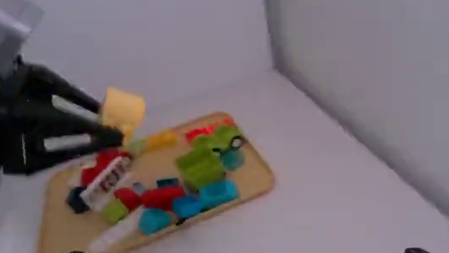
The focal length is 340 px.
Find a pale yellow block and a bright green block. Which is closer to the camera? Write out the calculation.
Pale yellow block: pixel (122, 108), depth ~ 27.9 cm
Bright green block: pixel (116, 210), depth ~ 52.2 cm
Compare the depths: 27.9 < 52.2
Closer: pale yellow block
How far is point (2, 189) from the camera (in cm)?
65.7
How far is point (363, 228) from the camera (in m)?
0.447
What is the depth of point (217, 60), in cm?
80.6
